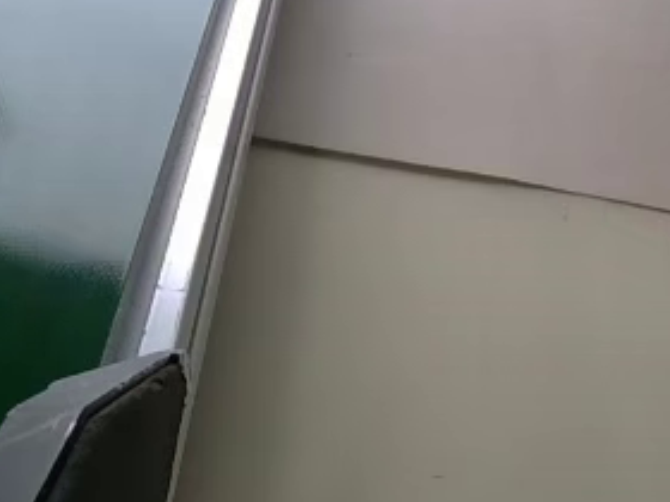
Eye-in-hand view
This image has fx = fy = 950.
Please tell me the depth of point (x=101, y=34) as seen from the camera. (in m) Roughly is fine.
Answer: about 0.22 metres
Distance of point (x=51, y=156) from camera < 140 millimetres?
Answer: no
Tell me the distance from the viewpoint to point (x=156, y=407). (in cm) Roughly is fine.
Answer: about 10 centimetres
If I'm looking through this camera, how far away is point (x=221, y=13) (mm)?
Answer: about 232 millimetres
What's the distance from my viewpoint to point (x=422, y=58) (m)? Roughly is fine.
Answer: about 0.33 metres
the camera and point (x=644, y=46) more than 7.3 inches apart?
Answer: yes
